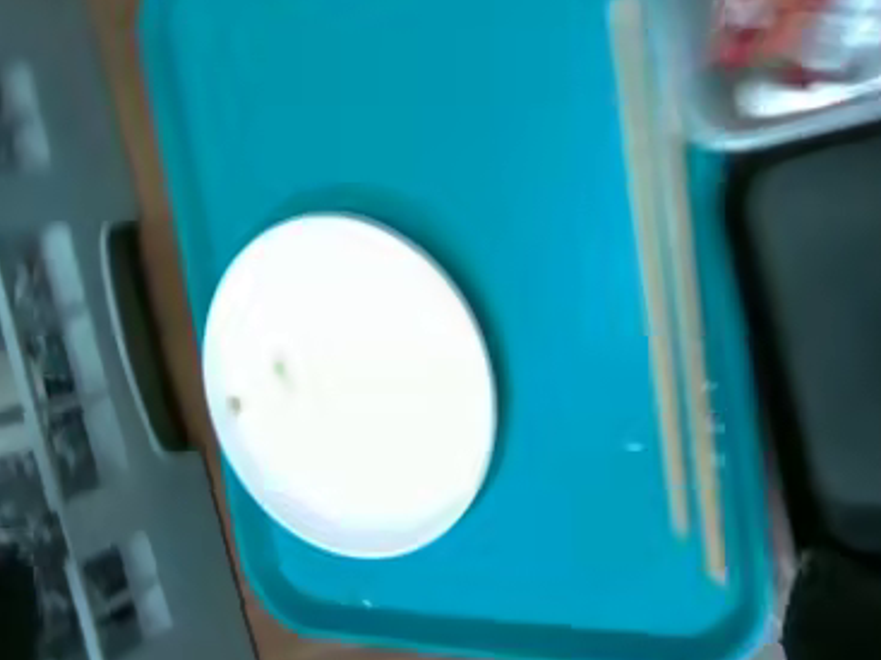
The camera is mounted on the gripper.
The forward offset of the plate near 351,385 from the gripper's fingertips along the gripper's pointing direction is 30 cm.
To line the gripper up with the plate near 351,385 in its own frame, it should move 4 cm left and 15 cm down.
